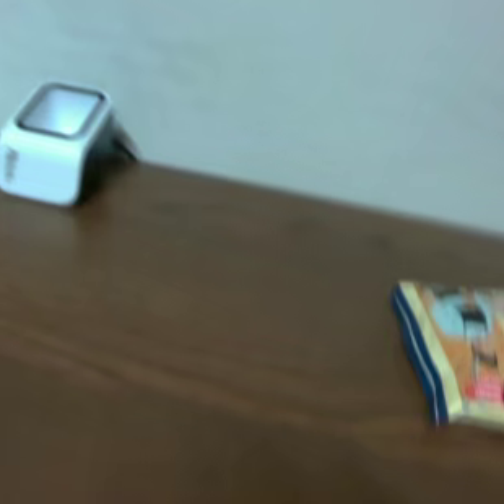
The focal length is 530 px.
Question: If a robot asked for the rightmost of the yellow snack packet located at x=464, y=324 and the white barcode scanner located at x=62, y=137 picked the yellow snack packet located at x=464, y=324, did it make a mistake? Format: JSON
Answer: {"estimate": "no"}

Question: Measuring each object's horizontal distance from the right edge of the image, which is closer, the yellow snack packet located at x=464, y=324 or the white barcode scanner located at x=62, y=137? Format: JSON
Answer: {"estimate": "the yellow snack packet"}

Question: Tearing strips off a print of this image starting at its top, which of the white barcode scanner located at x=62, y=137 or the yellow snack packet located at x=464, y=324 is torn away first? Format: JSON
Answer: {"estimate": "the white barcode scanner"}

